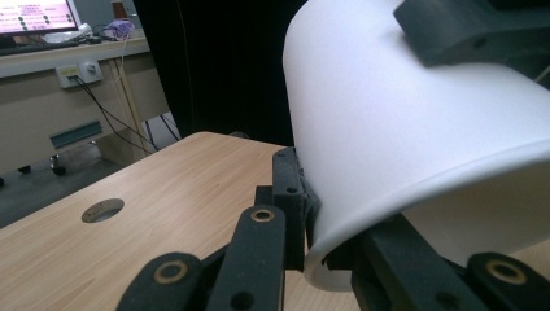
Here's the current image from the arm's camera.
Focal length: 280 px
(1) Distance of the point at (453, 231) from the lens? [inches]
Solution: 5.4 inches
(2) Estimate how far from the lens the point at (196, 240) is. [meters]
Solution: 0.294 meters
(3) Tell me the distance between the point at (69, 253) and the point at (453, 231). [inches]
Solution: 13.7 inches
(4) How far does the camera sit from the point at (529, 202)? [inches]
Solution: 4.2 inches
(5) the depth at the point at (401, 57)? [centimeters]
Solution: 6.9 centimeters
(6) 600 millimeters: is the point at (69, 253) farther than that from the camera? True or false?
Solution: false
